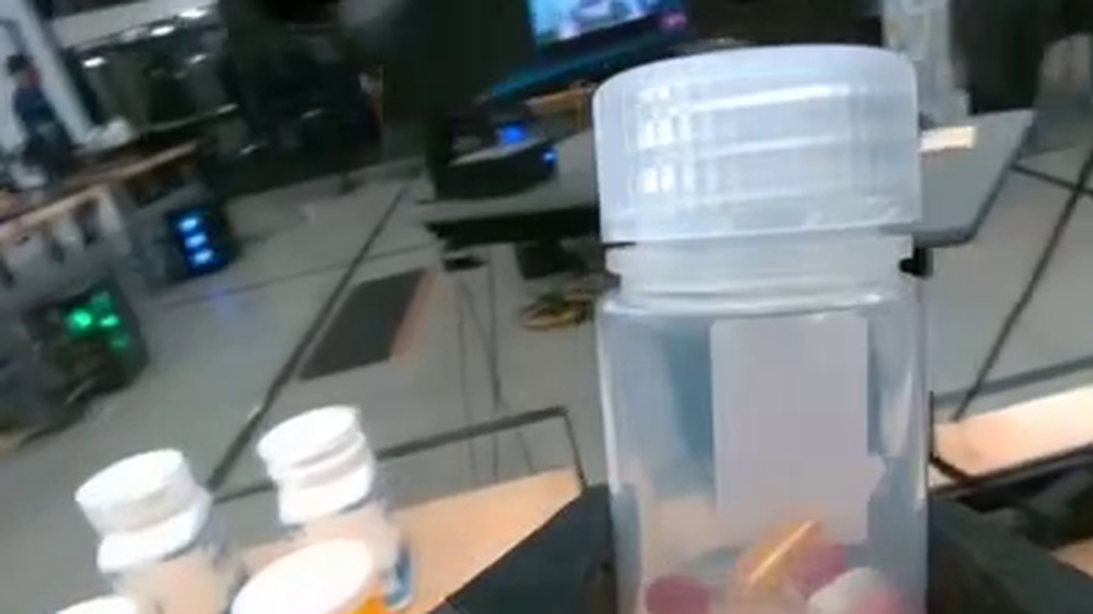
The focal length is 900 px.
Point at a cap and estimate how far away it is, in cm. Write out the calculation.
Location: (758, 141)
Endpoints: (599, 151), (918, 132)
Size in pixels = √((918 - 599)² + (151 - 132)²) = 320 px
Actual size ≈ 2.9 cm
Distance from the camera = focal length × actual size / size in pixels = 900 × 2.9 / 320 = 8.2 cm
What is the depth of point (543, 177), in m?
1.26
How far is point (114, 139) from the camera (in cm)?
494.7
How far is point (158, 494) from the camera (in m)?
0.35
